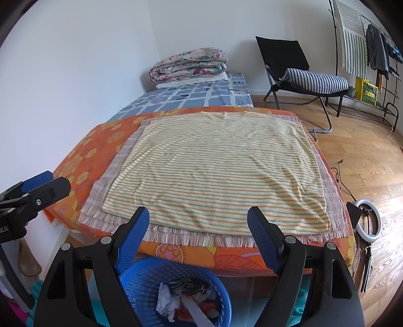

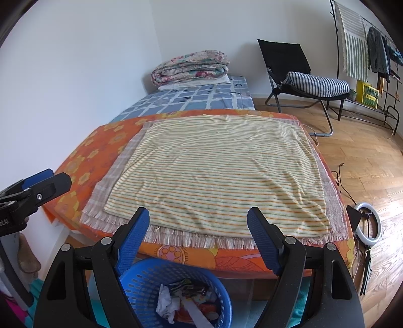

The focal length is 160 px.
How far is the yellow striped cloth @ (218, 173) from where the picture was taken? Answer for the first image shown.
Approximately 35.5 centimetres.
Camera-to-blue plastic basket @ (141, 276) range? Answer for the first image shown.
Approximately 29.2 centimetres.
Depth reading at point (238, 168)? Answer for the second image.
Approximately 37.0 centimetres.
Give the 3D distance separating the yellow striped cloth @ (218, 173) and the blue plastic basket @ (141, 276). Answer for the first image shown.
Approximately 32.3 centimetres.
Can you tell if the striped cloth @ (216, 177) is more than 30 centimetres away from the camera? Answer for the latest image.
Yes.
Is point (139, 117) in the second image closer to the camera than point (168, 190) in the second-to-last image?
No.
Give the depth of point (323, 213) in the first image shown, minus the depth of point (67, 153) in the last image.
-45.9 centimetres.
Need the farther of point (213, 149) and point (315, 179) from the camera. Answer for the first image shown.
Point (213, 149).
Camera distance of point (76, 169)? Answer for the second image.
Approximately 52.7 centimetres.
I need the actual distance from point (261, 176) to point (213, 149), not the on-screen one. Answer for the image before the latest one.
Approximately 15.6 centimetres.
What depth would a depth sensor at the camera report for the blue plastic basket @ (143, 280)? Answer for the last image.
Approximately 30.0 centimetres.
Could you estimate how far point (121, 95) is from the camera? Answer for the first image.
Approximately 110.4 centimetres.
